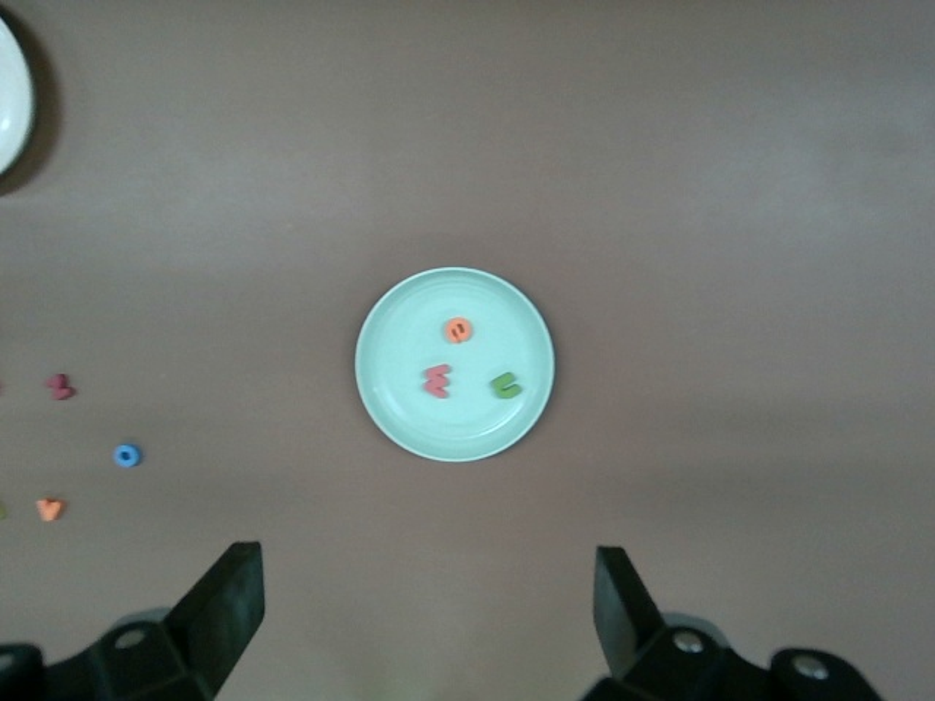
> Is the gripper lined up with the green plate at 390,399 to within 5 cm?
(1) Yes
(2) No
(2)
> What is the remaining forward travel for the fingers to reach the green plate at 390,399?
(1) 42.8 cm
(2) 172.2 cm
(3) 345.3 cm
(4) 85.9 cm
(1)
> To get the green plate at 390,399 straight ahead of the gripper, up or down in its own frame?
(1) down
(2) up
(1)
